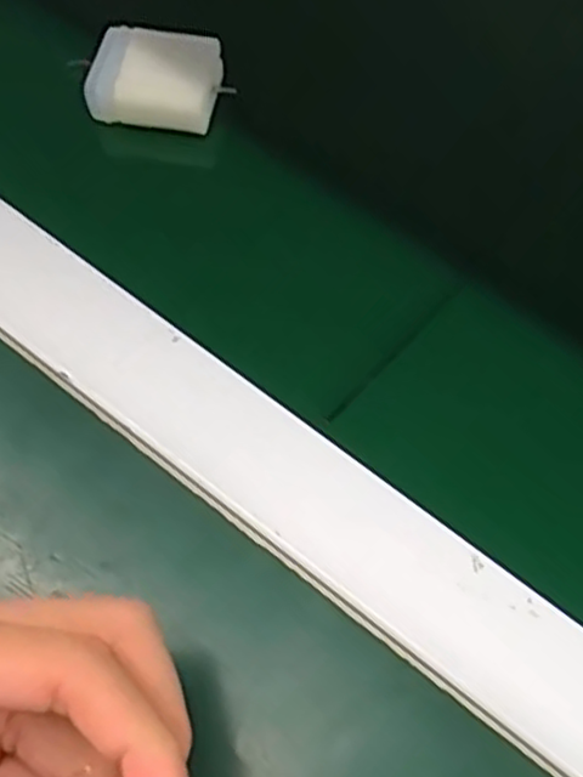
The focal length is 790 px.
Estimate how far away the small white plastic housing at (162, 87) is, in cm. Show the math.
Edges: (87, 72), (222, 89)
Real size ≈ 5.7 cm
Size in the image = √((222 - 87)² + (89 - 72)²) = 136 px
Distance from the camera = focal length · real size / size in the image = 790 · 5.7 / 136 = 33.1 cm
